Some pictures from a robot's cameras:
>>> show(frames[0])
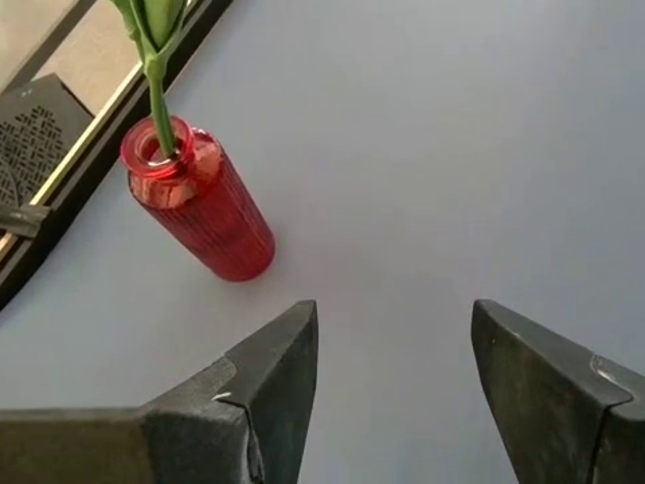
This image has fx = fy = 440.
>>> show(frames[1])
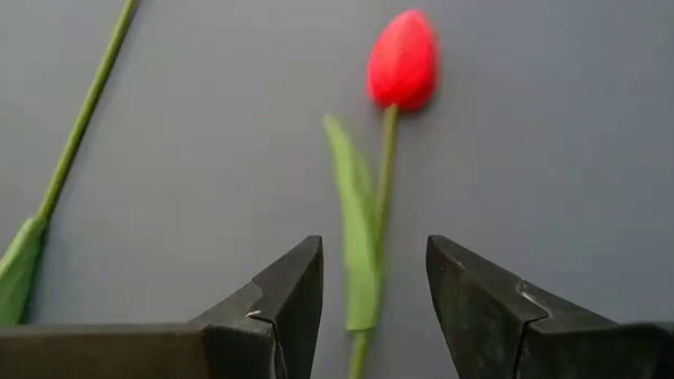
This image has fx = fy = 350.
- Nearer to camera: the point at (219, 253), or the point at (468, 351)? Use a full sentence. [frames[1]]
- Between the point at (468, 351) and the point at (219, 253), the nearer to the camera turns out to be the point at (468, 351).
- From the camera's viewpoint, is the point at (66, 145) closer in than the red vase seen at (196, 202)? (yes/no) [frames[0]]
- no
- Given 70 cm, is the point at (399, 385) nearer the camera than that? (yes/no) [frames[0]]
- yes
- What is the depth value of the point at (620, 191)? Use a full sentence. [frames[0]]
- From where the picture was taken, the point at (620, 191) is about 31.0 cm away.
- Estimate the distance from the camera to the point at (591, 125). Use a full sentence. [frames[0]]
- The camera's distance to the point at (591, 125) comes out to 33.4 cm.
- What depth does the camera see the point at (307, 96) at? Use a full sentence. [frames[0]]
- The estimated depth of the point at (307, 96) from the camera is 38.3 cm.
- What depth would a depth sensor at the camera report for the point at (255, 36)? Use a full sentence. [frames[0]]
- The point at (255, 36) is at a depth of 41.9 cm.
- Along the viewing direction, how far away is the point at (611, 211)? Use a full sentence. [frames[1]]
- The camera depth at the point at (611, 211) is 15.7 cm.
